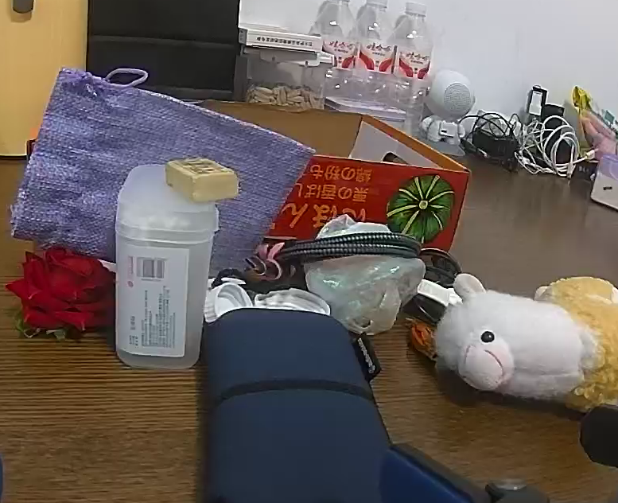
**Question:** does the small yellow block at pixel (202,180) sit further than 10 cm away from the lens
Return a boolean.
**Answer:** True

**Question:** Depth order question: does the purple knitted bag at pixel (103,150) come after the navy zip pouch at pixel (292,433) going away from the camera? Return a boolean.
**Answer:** True

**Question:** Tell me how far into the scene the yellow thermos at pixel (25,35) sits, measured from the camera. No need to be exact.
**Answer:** 52 cm.

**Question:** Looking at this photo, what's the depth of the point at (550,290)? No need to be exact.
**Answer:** 34 cm.

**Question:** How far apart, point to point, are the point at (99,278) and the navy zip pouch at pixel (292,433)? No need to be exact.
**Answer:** 14 cm.

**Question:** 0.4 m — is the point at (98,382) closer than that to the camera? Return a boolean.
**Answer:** True

